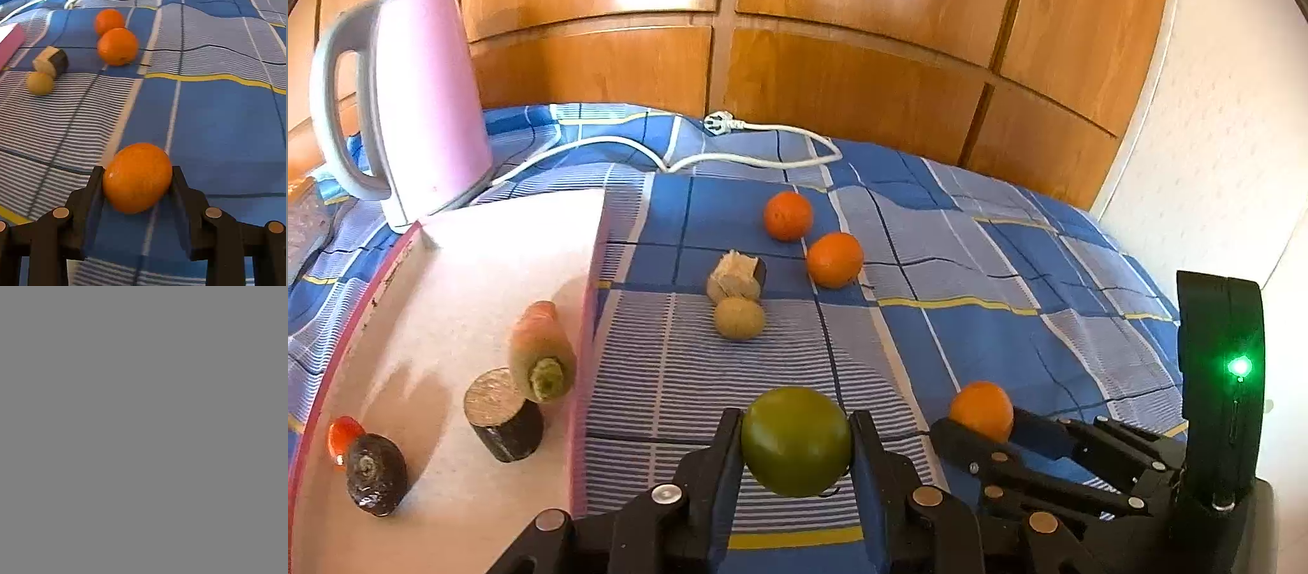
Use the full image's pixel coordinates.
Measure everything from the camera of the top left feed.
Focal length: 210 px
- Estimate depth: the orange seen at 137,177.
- roughly 4 inches
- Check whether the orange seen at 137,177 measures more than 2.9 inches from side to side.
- no
